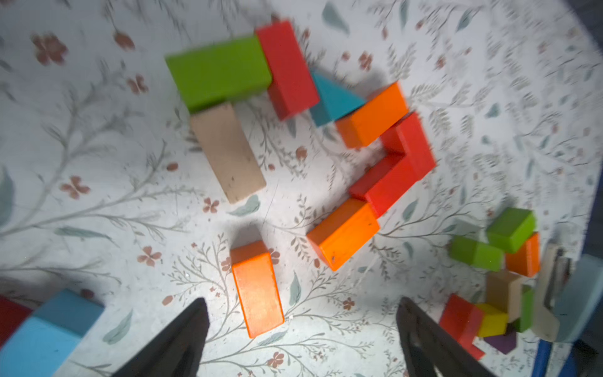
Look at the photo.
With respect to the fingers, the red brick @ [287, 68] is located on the left.
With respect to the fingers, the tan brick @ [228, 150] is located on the left.
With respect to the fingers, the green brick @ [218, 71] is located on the left.
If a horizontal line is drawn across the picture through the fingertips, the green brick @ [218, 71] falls above it.
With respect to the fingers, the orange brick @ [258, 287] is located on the left.
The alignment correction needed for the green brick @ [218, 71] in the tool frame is 2.1 in left and 3.5 in up.
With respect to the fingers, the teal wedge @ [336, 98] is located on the right.
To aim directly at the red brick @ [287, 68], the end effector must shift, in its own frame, up.
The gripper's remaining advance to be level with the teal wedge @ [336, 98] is 4.7 in.
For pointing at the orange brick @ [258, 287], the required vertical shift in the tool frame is down.
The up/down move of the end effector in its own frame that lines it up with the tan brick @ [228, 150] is 1.8 in up.
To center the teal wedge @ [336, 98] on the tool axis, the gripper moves 1.1 in right and 2.8 in up.
